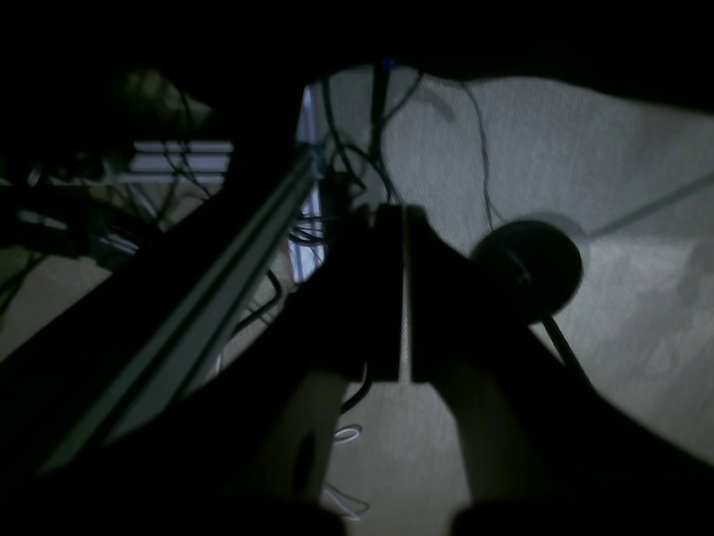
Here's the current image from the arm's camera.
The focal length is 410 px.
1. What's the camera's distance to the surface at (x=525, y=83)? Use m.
0.620 metres.
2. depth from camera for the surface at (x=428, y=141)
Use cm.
67.4 centimetres.
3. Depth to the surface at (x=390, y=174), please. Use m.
0.702 metres.
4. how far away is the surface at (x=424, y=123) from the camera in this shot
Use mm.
661 millimetres.
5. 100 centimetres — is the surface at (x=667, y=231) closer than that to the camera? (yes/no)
Yes.
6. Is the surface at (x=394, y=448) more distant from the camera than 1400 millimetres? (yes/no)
No.
